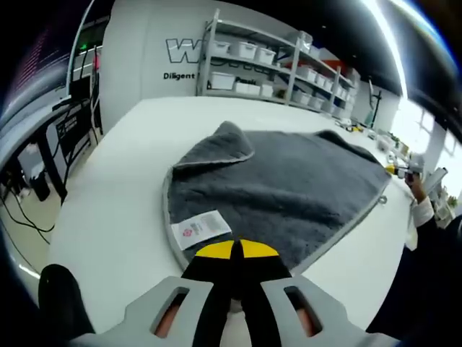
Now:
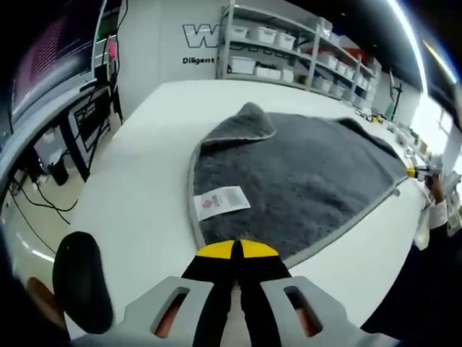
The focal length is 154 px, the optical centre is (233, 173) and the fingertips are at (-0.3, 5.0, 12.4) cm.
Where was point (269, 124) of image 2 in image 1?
[246, 145]
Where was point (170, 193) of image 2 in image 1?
[146, 222]
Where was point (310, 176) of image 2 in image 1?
[293, 194]
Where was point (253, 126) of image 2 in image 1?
[229, 147]
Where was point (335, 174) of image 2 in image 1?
[319, 189]
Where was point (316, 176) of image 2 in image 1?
[299, 193]
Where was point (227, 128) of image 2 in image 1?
[202, 150]
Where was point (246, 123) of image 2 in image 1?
[223, 144]
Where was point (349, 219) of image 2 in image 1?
[335, 232]
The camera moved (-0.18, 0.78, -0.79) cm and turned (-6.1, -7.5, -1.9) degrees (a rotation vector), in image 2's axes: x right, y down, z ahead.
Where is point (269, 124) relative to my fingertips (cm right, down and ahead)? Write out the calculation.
Match in image 1: (246, 145)
Lens distortion: small
Without the rotation = (246, 145) rotated by (6.1, 7.5, 1.9) degrees = (269, 128)
Disparity in y = 128 - 124 = 4 px, too small to triangulate
Estimated depth ≈ 28.8 cm
Right of the camera ≈ 7.0 cm
Down from the camera ≈ -9.6 cm
Offset = (right, down, depth) - fingertips = (7.0, -9.6, 28.8) - (-0.3, 5.0, 12.4) = (7.3, -14.6, 16.4) cm
Would the fingertips close on that exact spot? no
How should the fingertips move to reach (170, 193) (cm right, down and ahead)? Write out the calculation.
Match in image 1: (146, 222)
Lens distortion: too large to triangulate
Estimated depth ≈ 15.8 cm
Right of the camera ≈ -6.9 cm
Down from the camera ≈ 2.2 cm
Offset = (right, down, depth) - fingertips = (-6.9, 2.2, 15.8) - (-0.3, 5.0, 12.4) = (-6.6, -2.8, 3.4) cm
Would the fingertips close on that exact spot? no
